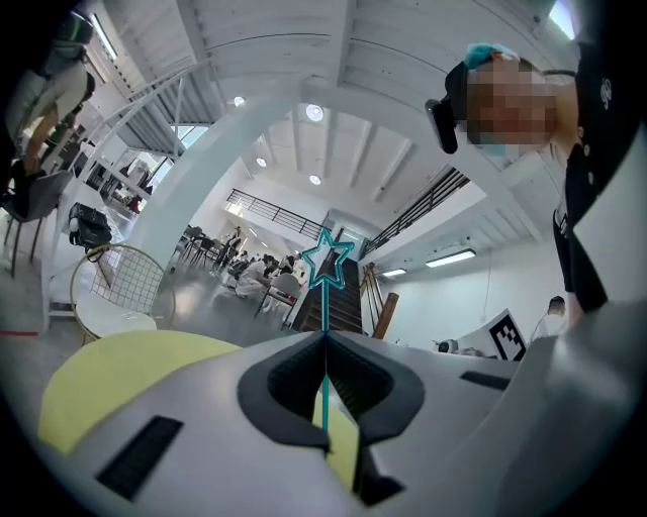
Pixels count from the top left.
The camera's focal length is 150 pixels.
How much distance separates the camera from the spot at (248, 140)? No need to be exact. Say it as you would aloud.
Ninety-one centimetres.
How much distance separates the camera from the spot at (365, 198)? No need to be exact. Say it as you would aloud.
Seven hundred sixteen centimetres.
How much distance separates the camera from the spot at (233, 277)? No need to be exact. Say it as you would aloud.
Two hundred seventy-seven centimetres.
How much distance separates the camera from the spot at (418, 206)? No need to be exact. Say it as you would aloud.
Three hundred twenty-eight centimetres.
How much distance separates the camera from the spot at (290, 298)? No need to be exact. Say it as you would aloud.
Two hundred twenty-five centimetres.
